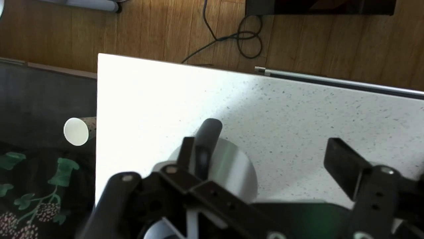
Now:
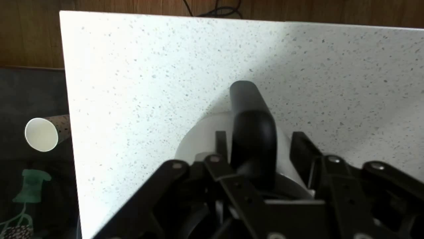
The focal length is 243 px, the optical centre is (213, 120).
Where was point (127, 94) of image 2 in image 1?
[138, 115]
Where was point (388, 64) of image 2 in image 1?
[334, 114]
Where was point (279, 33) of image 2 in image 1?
[250, 83]
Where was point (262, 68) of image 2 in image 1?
[236, 107]
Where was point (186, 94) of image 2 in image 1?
[180, 120]
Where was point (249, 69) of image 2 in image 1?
[227, 107]
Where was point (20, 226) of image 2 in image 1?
[51, 203]
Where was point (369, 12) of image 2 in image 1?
[387, 46]
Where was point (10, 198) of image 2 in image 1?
[46, 179]
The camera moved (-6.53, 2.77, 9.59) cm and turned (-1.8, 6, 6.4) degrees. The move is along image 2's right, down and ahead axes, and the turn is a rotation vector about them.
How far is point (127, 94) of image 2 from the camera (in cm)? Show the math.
Match in image 1: (138, 115)
Lens distortion: small
With the camera's turn undone = (138, 115) rotated by (1.8, -6, -6.4) degrees = (109, 117)
Shift in y = 117 - 94 = 23 px
Pixels from centre = 117 - 120 = -3 px
Depth = (focal length × move down - pixels from centre × move ahead) / shift = (243 × 2.77 - (-3) × 9.59) / 23 = (673.11 - (-28.77)) / 23 = 701.88 / 23 = 30.5 cm
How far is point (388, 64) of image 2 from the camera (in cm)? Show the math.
Match in image 1: (334, 114)
Lens distortion: small
With the camera's turn undone = (334, 114) rotated by (1.8, -6, -6.4) degrees = (302, 95)
Shift in x = 302 - 388 = -86 px
Pixels from centre = 302 - 213 = 89 px
Depth = (focal length × move right - pixels from centre × move ahead) / shift = (243 × (-6.53) - 89 × 9.59) / (-86) = (-1586.79 - 853.51) / (-86) = -2440.3 / (-86) = 28.4 cm
